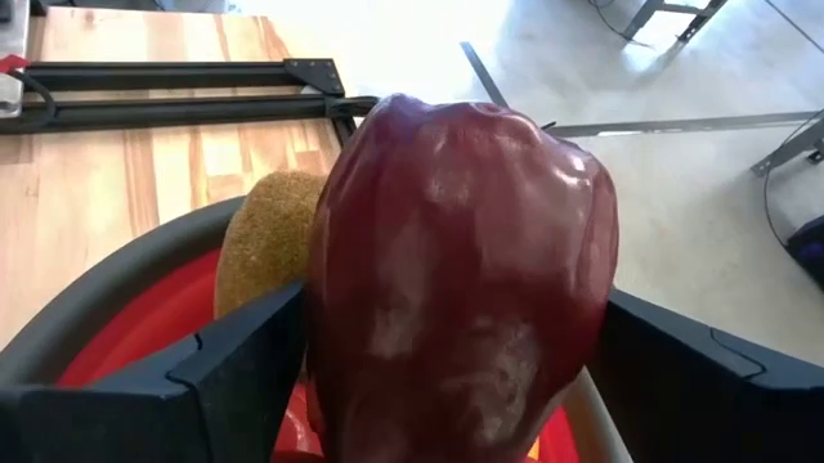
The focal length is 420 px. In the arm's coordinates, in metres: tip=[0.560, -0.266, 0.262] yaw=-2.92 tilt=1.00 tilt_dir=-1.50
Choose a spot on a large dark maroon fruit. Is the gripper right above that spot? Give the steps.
Large dark maroon fruit: at (465, 257)
Going straight down, the gripper lands at: (450, 300)
Gap right in the picture ≈ -0.008 m (measured in the arm's xy plane; from this camera angle, the point appears right of the landing spot)
Gap up in the picture ≈ -0.008 m (measured in the arm's xy plane; from this camera angle, the point appears above the landing spot)
Picture right, in the arm's axes = (cos(yaw), sin(yaw)) = (cos(-2.92), sin(-2.92)) = (-0.976, -0.220)
Picture up, in the arm's axes = (-sin(yaw), cos(yaw)) = (0.220, -0.976)
Move = gap right × picture right + gap up × picture up = -0.008 × (-0.976, -0.220) + (-0.008) × (0.220, -0.976) = (0.006, 0.010) m
Target = tip + move = (0.560, -0.266) + (0.006, 0.010) = (0.566, -0.256) m
Distance to move = √(0.006² + 0.010²) = 0.012 m
Lined up (within 0.02 m)? 0.012 < 0.02, so yes
